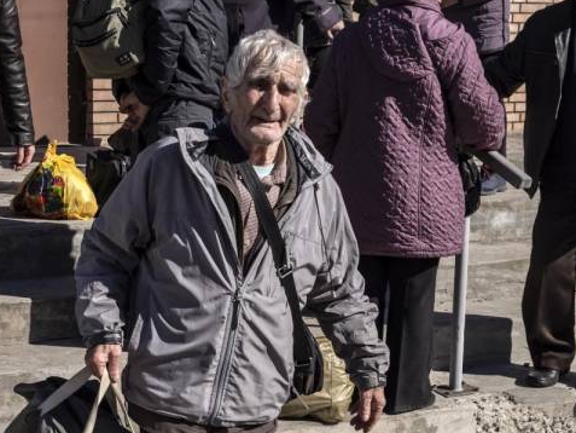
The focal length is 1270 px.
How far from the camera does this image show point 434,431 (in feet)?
16.4

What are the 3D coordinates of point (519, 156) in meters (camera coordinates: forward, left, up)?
(8.65, -1.55, 0.40)

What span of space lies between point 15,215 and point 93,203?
1.26 feet

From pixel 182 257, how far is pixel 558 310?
2537 mm

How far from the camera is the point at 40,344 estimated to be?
5217mm

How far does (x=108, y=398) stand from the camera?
11.2 ft

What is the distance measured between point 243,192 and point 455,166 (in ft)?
5.14

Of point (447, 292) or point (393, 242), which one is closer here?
point (393, 242)

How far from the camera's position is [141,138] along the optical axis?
5088 millimetres

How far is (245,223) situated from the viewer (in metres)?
3.40

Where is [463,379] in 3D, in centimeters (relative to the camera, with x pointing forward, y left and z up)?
(544, -74, -69)

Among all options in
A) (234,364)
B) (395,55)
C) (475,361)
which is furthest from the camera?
(475,361)

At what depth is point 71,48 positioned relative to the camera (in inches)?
340

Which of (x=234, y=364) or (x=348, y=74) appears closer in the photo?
(x=234, y=364)

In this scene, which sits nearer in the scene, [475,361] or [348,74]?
[348,74]

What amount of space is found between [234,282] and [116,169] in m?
2.81

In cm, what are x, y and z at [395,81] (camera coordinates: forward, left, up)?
(459, -38, 48)

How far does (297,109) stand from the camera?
11.3 ft

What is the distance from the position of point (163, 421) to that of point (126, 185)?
0.65 meters

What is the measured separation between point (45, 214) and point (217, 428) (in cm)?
275

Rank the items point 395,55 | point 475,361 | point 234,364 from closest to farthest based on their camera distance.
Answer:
point 234,364, point 395,55, point 475,361

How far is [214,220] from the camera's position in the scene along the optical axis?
334 centimetres

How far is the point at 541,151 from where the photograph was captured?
5.29m
